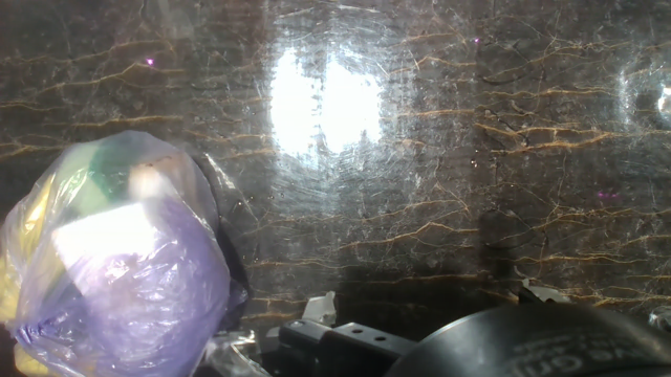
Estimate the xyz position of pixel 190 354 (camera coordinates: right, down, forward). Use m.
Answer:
(-0.104, 0.111, 0.326)

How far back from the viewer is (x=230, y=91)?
1.388ft

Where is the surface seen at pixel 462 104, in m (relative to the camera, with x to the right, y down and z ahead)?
(0.106, -0.077, 0.420)

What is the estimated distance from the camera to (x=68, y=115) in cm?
42.4

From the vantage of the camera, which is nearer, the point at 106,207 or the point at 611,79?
the point at 106,207

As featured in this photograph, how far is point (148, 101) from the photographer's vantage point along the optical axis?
0.424 meters

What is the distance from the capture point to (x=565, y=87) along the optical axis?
16.43 inches

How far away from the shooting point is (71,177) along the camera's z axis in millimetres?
325

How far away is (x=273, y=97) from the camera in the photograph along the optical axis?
423mm

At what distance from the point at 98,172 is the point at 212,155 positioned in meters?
0.113

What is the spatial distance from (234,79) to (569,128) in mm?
299

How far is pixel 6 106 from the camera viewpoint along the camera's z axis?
0.424 m

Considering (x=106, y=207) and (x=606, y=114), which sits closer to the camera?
(x=106, y=207)

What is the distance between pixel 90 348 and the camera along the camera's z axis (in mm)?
316

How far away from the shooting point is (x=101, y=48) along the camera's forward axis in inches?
16.66

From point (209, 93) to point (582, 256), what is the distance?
36.0 cm

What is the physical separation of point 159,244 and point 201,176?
0.102m

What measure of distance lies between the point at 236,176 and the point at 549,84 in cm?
28.8

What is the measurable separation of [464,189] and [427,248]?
6.3cm

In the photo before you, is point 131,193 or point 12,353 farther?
point 12,353

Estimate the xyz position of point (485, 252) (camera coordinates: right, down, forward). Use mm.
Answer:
(128, 55, 423)
